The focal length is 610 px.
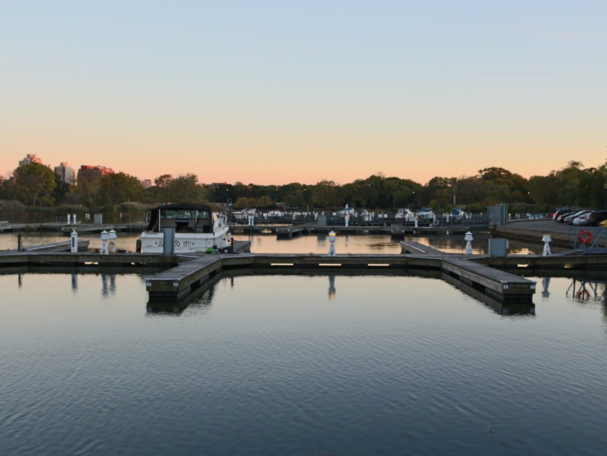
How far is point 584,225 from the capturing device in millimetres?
48890

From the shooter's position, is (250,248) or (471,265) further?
(250,248)

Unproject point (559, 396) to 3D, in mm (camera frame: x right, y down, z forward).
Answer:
(3990, 2616, 9446)

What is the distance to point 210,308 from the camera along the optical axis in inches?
683

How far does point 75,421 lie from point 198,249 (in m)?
19.1

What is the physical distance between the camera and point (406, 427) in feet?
26.9

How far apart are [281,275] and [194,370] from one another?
14066 millimetres

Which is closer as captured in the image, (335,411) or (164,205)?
(335,411)

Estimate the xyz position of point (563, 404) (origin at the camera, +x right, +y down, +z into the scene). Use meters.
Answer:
(3.89, 2.64, 9.07)

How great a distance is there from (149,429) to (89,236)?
143 feet

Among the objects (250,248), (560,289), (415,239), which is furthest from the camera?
(415,239)

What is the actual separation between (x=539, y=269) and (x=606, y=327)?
11908 millimetres

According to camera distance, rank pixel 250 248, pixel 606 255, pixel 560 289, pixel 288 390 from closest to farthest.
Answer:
pixel 288 390
pixel 560 289
pixel 606 255
pixel 250 248

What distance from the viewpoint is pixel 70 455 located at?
7283 mm

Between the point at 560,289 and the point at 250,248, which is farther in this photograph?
the point at 250,248

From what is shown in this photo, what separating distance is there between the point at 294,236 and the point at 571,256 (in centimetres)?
3053

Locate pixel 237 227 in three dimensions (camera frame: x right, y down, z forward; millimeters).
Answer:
(-6324, -61, 58113)

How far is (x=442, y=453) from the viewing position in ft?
24.3

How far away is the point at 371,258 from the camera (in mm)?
26119

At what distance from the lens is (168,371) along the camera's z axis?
1072cm

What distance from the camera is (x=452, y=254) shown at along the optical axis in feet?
88.1

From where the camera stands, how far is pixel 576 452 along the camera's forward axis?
7486mm

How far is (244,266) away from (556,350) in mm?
15978
